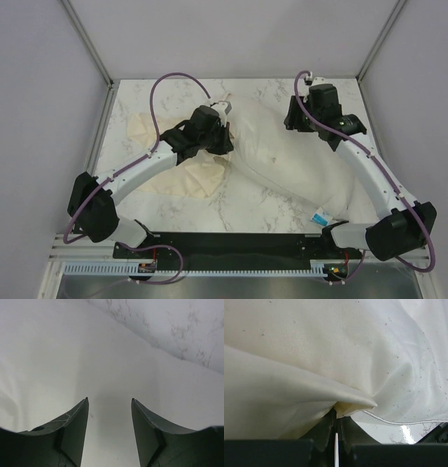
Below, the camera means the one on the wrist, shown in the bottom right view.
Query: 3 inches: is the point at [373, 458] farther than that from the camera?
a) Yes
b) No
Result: b) No
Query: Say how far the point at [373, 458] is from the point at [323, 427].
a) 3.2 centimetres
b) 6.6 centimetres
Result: b) 6.6 centimetres
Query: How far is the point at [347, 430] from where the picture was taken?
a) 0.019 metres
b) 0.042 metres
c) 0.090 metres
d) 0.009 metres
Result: c) 0.090 metres
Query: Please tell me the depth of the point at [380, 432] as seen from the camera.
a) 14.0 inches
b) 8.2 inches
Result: a) 14.0 inches
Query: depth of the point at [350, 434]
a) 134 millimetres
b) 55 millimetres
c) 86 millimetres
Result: c) 86 millimetres
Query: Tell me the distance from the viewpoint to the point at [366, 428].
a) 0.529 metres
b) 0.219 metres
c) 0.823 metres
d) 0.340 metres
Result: d) 0.340 metres
